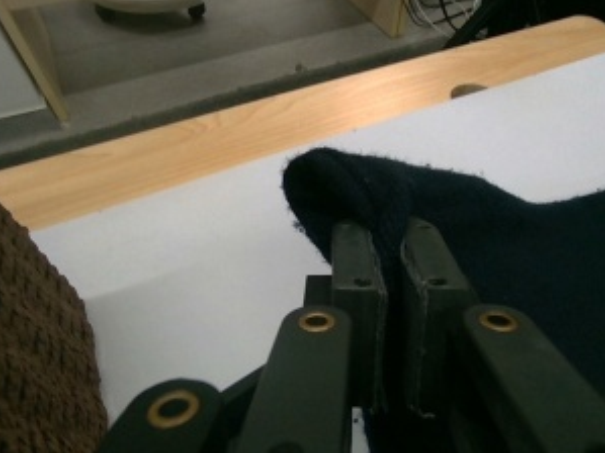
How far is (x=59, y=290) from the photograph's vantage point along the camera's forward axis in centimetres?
22.9

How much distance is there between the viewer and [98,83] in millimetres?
1452

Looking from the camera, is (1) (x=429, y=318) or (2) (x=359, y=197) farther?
(2) (x=359, y=197)

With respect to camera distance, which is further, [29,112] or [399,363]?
[29,112]

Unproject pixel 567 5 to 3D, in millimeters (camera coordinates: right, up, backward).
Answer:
(739, 618, -1160)

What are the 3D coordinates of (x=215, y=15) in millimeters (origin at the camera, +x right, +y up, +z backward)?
(-336, 825, -1727)

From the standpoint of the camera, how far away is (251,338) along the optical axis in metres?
0.25

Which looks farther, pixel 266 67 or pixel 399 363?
pixel 266 67

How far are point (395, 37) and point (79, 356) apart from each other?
5.475ft

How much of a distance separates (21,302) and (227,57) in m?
1.50

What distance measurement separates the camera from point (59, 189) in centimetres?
35.1

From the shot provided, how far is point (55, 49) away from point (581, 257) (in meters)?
1.80

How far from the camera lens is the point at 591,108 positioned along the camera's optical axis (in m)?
0.38

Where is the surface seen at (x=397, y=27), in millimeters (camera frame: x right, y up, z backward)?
(353, 737, -1590)

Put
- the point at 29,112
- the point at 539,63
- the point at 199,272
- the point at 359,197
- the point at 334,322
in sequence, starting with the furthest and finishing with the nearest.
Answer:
1. the point at 29,112
2. the point at 539,63
3. the point at 199,272
4. the point at 359,197
5. the point at 334,322

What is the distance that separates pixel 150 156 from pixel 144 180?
0.03 metres

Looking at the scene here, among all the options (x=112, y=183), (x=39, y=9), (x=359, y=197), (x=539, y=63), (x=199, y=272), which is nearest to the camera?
(x=359, y=197)

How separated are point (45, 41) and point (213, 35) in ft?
1.80

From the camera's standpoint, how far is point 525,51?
0.47m

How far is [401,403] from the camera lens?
8.1 centimetres

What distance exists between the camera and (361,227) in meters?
0.10

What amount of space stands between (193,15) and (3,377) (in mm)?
1797

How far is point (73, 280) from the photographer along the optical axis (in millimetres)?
276
